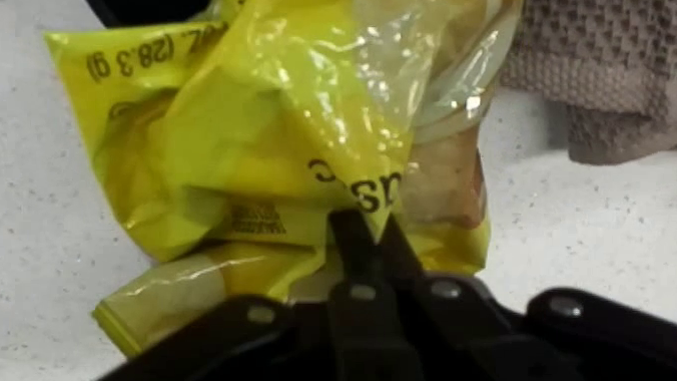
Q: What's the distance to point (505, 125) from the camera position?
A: 0.317 m
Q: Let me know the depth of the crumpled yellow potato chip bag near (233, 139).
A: 0.149 m
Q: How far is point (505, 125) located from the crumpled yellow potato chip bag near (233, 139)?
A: 0.191 m
